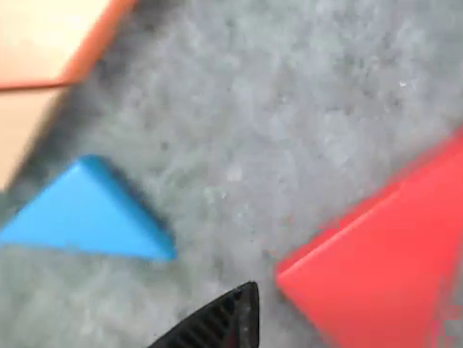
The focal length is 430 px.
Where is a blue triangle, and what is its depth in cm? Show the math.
Position in the image: (88, 224)
Opposite edges: (84, 251), (95, 155)
Size in pixels = sqrt((95 - 84)^2 + (251 - 155)^2) = 97 px
Actual size: about 2.7 cm
Depth = focal length * actual size / size in pixels = 430 * 2.7 / 97 = 12.0 cm
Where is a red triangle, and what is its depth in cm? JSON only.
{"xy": [392, 286], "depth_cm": 12.4}
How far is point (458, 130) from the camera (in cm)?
11.5
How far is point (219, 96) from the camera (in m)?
0.110
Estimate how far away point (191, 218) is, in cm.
12.4
